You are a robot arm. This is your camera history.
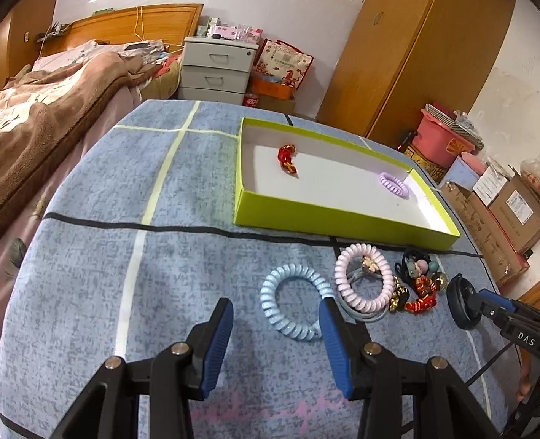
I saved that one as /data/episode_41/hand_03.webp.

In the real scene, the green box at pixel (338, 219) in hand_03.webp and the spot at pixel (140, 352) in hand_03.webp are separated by 16.9 centimeters, point to point.
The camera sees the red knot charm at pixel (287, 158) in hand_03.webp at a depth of 25.8 centimeters.
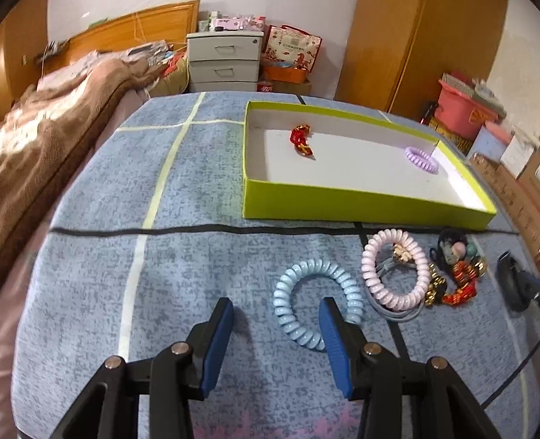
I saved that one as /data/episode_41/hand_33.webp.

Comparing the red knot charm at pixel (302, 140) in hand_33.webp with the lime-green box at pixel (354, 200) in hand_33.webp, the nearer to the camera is the lime-green box.
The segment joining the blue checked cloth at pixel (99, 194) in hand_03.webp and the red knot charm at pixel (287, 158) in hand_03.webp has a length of 19.7 centimeters.
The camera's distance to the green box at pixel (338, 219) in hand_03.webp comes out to 18.5 centimeters.
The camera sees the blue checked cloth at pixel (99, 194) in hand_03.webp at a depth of 16.4 centimeters.
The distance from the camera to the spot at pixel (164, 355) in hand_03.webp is 6.5 centimeters.
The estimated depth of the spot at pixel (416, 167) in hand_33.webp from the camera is 25.0 centimeters.
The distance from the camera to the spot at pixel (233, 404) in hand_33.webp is 8.5 centimeters.
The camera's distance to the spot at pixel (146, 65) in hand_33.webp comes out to 89.6 centimeters.
